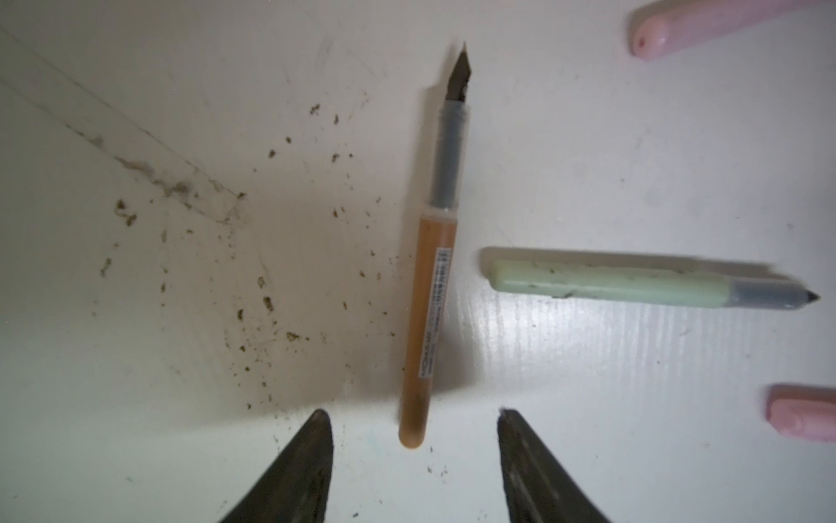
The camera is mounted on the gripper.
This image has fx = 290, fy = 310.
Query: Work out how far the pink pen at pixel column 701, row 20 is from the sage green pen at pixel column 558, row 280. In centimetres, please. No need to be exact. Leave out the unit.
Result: 8
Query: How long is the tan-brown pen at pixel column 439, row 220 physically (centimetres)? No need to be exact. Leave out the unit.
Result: 12
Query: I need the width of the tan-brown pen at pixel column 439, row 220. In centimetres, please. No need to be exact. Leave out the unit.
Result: 1
